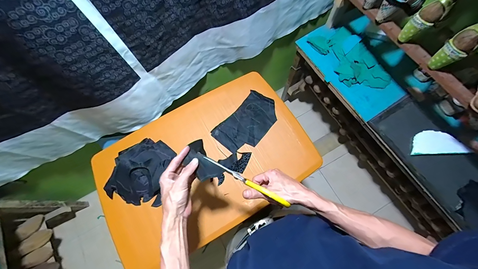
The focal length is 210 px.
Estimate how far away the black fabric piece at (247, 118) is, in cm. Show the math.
Edge pixels: (272, 99), (225, 147)
Physical size ≈ 25.6 cm
Size in the image = √((272 − 225)² + (147 − 99)²) = 67 px
Depth = focal length × physical size ÷ size in the image = 210 × 25.6 ÷ 67 = 80.2 cm
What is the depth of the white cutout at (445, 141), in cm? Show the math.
Edge pixels: (410, 153), (473, 151)
Physical size ≈ 25.3 cm
Size in the image = √((473 − 410)² + (153 − 151)²) = 63 px
Depth = focal length × physical size ÷ size in the image = 210 × 25.3 ÷ 63 = 84.3 cm
